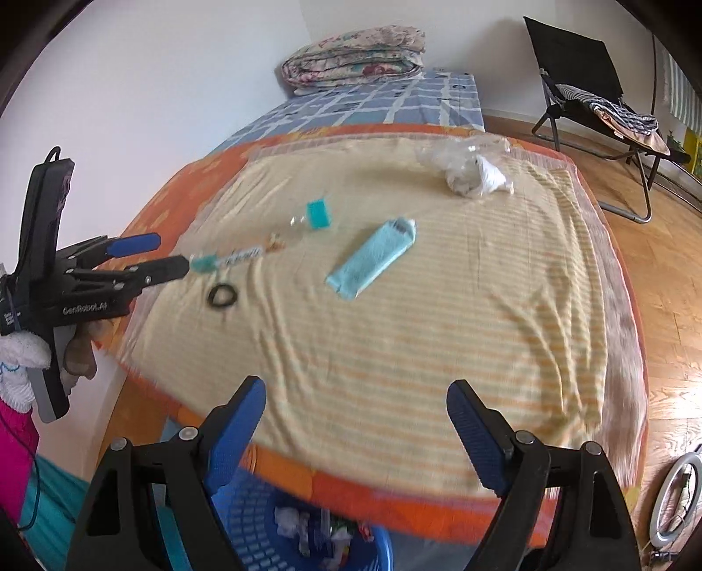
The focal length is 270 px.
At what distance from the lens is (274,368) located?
22.5 cm

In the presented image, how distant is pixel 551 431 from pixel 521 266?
0.522 ft

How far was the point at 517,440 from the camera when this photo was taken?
0.214ft

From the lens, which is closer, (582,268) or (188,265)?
(188,265)

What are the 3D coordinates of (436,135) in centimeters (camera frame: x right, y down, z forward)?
(14.7, -30.3, 39.6)

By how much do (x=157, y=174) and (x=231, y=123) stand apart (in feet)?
1.44

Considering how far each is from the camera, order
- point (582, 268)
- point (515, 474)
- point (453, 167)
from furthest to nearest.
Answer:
point (453, 167) > point (582, 268) > point (515, 474)

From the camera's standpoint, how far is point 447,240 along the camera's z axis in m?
0.26

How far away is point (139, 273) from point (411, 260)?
23.4 cm

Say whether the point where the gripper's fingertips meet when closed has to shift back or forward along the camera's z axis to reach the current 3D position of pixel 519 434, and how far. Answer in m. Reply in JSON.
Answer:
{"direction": "back", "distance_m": 0.062}

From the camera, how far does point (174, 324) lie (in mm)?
280

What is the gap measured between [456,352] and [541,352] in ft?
0.25

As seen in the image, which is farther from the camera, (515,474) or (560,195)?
(560,195)

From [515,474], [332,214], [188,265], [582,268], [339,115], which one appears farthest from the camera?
[339,115]

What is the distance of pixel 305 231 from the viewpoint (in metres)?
0.31

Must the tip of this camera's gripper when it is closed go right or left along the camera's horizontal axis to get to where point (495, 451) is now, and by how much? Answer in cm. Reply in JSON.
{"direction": "right", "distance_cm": 4.1}

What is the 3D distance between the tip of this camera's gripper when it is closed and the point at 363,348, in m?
0.09

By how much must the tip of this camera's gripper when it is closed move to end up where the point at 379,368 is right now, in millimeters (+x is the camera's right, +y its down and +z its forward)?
(19, 12, 78)

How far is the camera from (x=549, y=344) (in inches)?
7.14

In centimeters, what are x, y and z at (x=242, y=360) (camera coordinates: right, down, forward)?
(-10.5, 5.2, 23.6)

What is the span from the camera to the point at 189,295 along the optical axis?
29.9 centimetres

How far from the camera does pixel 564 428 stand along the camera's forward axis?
139 mm

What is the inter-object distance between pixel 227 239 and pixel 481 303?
0.33 metres

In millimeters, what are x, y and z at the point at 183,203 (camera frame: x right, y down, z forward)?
(-410, -245, 521)

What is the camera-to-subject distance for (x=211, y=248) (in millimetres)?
341

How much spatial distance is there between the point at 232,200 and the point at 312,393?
363 millimetres

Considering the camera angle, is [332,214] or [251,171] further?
[251,171]
